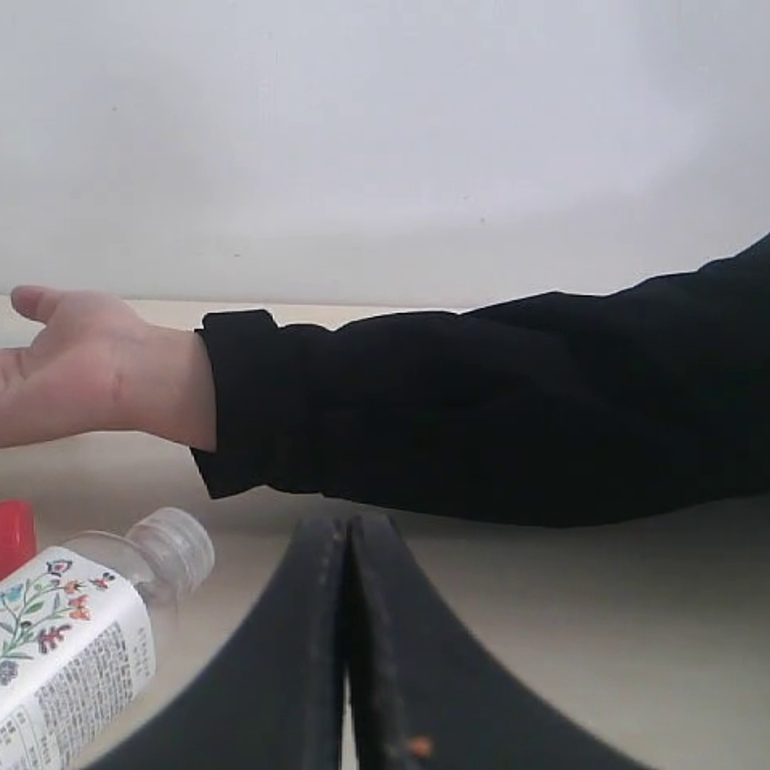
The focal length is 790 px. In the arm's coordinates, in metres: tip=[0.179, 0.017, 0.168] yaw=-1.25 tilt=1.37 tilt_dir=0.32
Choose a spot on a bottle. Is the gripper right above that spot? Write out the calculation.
Bottle: at (15, 682)
Where the gripper would land: below the picture
Error right in the picture ≈ -0.099 m
Error up in the picture ≈ 0.076 m
Picture right, in the arm's axes = (cos(yaw), sin(yaw)) = (cos(-1.25), sin(-1.25)) = (0.315, -0.949)
Picture up, in the arm's axes = (-sin(yaw), cos(yaw)) = (0.949, 0.315)
Move = error right × picture right + error up × picture up = -0.099 × (0.315, -0.949) + 0.076 × (0.949, 0.315) = (0.041, 0.118) m
New position = tip + move = (0.179, 0.017) + (0.041, 0.118) = (0.220, 0.135) m
Length of the move = √(0.041² + 0.118²) = 0.125 m
Lined up (within 0.02 m)? 0.125 ≥ 0.02, so no
